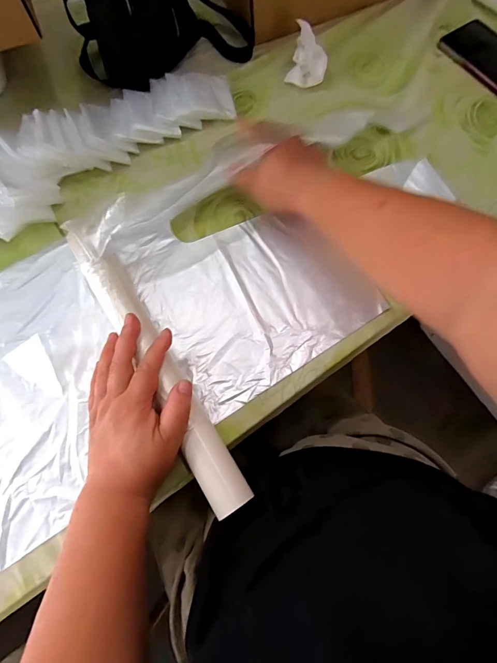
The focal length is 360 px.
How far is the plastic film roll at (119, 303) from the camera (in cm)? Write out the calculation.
Endpoints: (72, 231), (229, 514)
Physical size ≈ 35.1 cm
Size in pixels = √((229 − 72)² + (514 − 231)²) = 324 px
Depth = focal length × physical size / size in pixels = 360 × 35.1 / 324 = 39.0 cm
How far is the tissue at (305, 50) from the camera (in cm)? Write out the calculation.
Endpoints: (309, 24), (296, 86)
Physical size ≈ 9.2 cm
Size in pixels = √((309 − 296)² + (86 − 24)²) = 63 px
Depth = focal length × physical size / size in pixels = 360 × 9.2 / 63 = 52.6 cm
